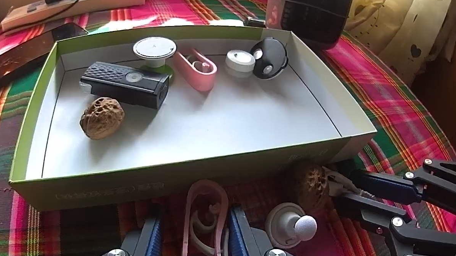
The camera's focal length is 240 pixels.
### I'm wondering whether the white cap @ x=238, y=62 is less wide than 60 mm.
Yes

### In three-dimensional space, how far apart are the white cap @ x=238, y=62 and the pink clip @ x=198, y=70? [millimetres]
36 mm

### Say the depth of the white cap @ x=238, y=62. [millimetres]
194 mm

